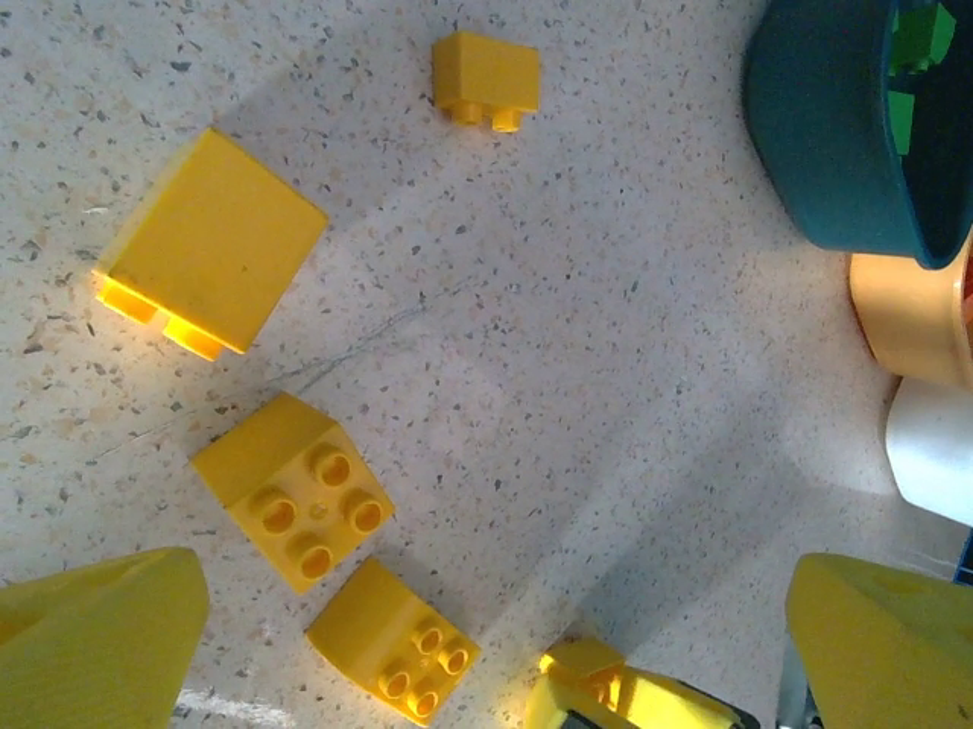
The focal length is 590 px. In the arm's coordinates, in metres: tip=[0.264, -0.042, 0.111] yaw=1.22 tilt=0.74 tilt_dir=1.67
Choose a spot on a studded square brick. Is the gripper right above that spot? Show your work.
Studded square brick: pixel (292, 489)
Where the gripper would land: (333, 474)
Offset right in the image ≈ -0.008 m
Offset up in the image ≈ -0.003 m
Image right, in the arm's axes = (cos(yaw), sin(yaw)) = (cos(1.22), sin(1.22)) = (0.344, 0.939)
Image up, in the arm's axes = (-sin(yaw), cos(yaw)) = (-0.939, 0.344)
Move = offset right × image right + offset up × image up = -0.008 × (0.344, 0.939) + (-0.003) × (-0.939, 0.344) = (0.000, -0.009) m
Target = tip + move = (0.264, -0.042) + (0.000, -0.009) = (0.264, -0.051) m
Length of the move = √(0.000² + (-0.009)²) = 0.009 m
Lined up (within 0.02 m)? 0.009 < 0.02, so yes
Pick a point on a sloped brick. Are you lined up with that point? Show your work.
Sloped brick: pixel (394, 638)
Where the gripper would land: (333, 474)
Offset right in the image ≈ 0.028 m
Offset up in the image ≈ -0.068 m
Image right, in the arm's axes = (cos(yaw), sin(yaw)) = (cos(1.22), sin(1.22)) = (0.344, 0.939)
Image up, in the arm's axes = (-sin(yaw), cos(yaw)) = (-0.939, 0.344)
Move = offset right × image right + offset up × image up = 0.028 × (0.344, 0.939) + (-0.068) × (-0.939, 0.344) = (0.073, 0.003) m
Target = tip + move = (0.264, -0.042) + (0.073, 0.003) = (0.337, -0.039) m
Length of the move = √(0.073² + 0.003²) = 0.073 m
Lined up (within 0.02 m)? 0.073 ≥ 0.02, so no
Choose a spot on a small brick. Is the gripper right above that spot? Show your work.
Small brick: pixel (485, 76)
Where the gripper would land: (333, 474)
Offset right in the image ≈ 0.065 m
Offset up in the image ≈ 0.105 m
Image right, in the arm's axes = (cos(yaw), sin(yaw)) = (cos(1.22), sin(1.22)) = (0.344, 0.939)
Image up, in the arm's axes = (-sin(yaw), cos(yaw)) = (-0.939, 0.344)
Move = offset right × image right + offset up × image up = 0.065 × (0.344, 0.939) + 0.105 × (-0.939, 0.344) = (-0.076, 0.097) m
Target = tip + move = (0.264, -0.042) + (-0.076, 0.097) = (0.188, 0.055) m
Length of the move = √((-0.076)² + 0.097²) = 0.123 m
Lined up (within 0.02 m)? 0.123 ≥ 0.02, so no
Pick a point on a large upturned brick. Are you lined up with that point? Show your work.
Large upturned brick: pixel (212, 243)
Where the gripper would land: (333, 474)
Offset right in the image ≈ -0.021 m
Offset up in the image ≈ 0.053 m
Image right, in the arm's axes = (cos(yaw), sin(yaw)) = (cos(1.22), sin(1.22)) = (0.344, 0.939)
Image up, in the arm's axes = (-sin(yaw), cos(yaw)) = (-0.939, 0.344)
Move = offset right × image right + offset up × image up = -0.021 × (0.344, 0.939) + 0.053 × (-0.939, 0.344) = (-0.057, -0.001) m
Target = tip + move = (0.264, -0.042) + (-0.057, -0.001) = (0.207, -0.043) m
Length of the move = √((-0.057)² + (-0.001)²) = 0.057 m
Lined up (within 0.02 m)? 0.057 ≥ 0.02, so no
